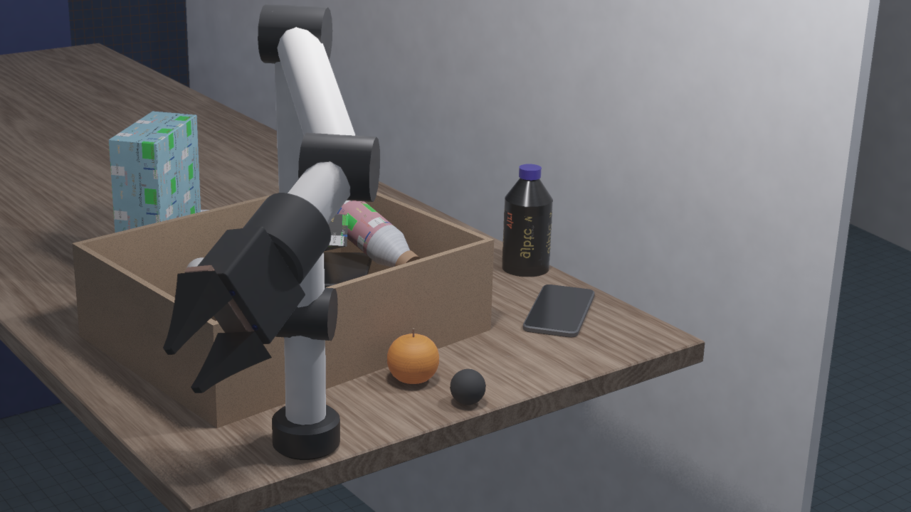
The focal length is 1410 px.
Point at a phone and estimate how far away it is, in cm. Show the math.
Location: (559, 311)
Edge pixels: (532, 307), (586, 314)
Size in pixels = sqrt((586 - 532)^2 + (314 - 307)^2) = 54 px
Actual size ≈ 6.9 cm
Depth = focal length * actual size / size in pixels = 1410 * 6.9 / 54 = 180.2 cm
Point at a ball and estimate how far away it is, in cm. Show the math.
Location: (467, 387)
Edge pixels: (450, 387), (485, 387)
Size in pixels = 485 - 450 = 35 px
Actual size ≈ 3.9 cm
Depth = focal length * actual size / size in pixels = 1410 * 3.9 / 35 = 157.1 cm
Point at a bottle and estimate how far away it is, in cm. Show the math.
Location: (527, 225)
Edge pixels: (524, 277), (530, 164)
Size in pixels = sqrt((530 - 524)^2 + (277 - 164)^2) = 113 px
Actual size ≈ 15.4 cm
Depth = focal length * actual size / size in pixels = 1410 * 15.4 / 113 = 192.2 cm
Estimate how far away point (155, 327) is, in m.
1.551
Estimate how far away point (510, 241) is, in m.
1.906
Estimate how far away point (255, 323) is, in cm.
104.0
